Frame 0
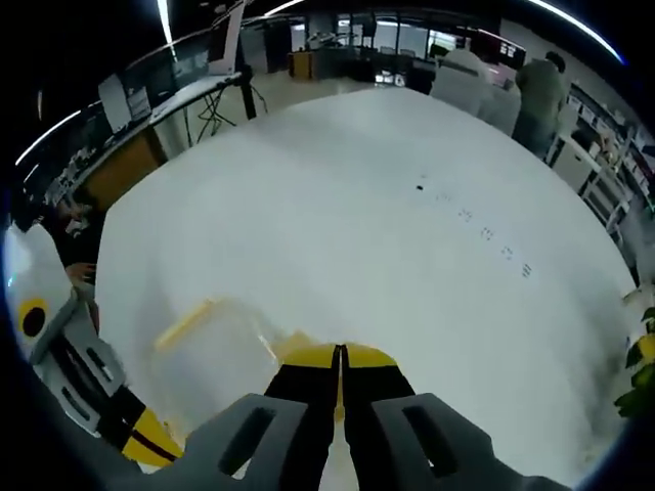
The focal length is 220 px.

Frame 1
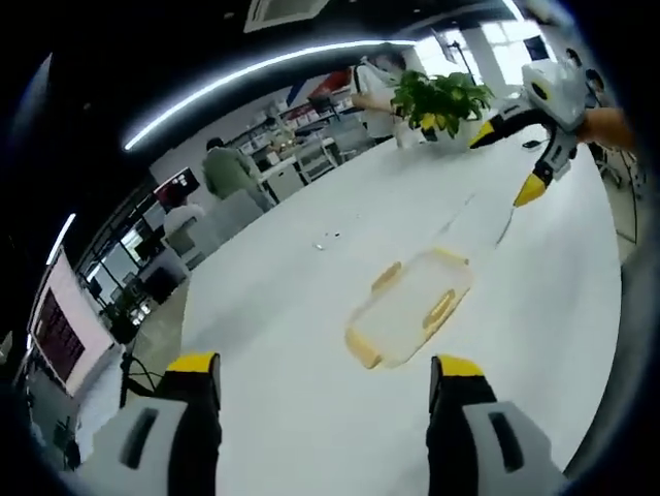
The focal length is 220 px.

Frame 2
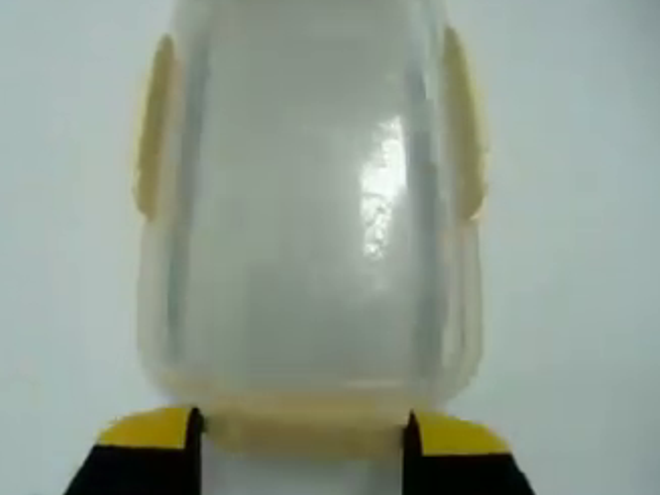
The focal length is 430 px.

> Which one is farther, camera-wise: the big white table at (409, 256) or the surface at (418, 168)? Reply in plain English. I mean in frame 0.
I think the surface at (418, 168).
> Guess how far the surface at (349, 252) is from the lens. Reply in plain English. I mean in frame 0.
24.5 centimeters.
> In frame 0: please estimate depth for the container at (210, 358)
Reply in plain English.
That's 17.4 centimeters.
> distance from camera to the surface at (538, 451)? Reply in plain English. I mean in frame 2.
Roughly 15.6 centimeters from the viewpoint.
